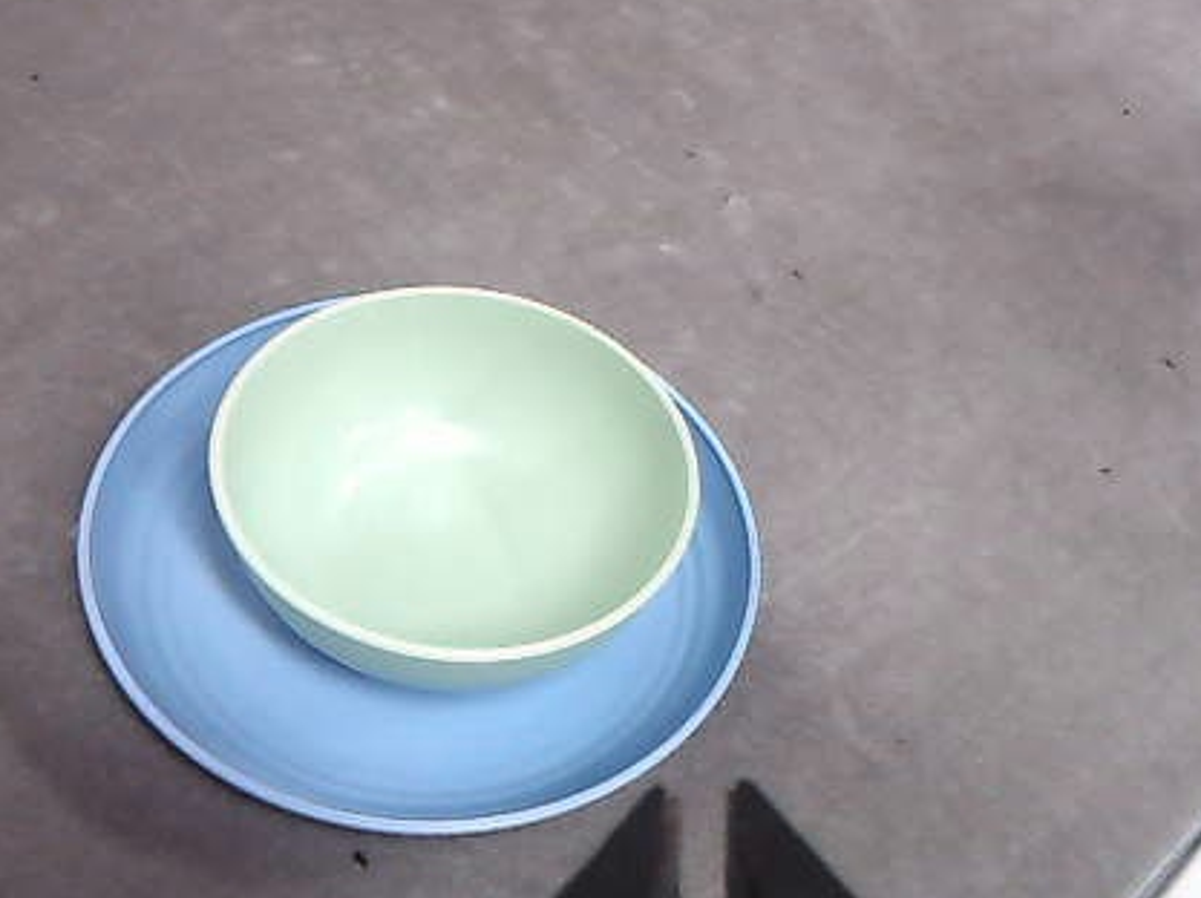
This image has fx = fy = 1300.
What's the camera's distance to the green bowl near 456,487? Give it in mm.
Around 432mm
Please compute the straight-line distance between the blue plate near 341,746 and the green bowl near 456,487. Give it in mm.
Around 99mm
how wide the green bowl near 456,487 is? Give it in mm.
Around 139mm
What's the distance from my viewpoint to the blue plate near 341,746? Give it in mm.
Around 369mm
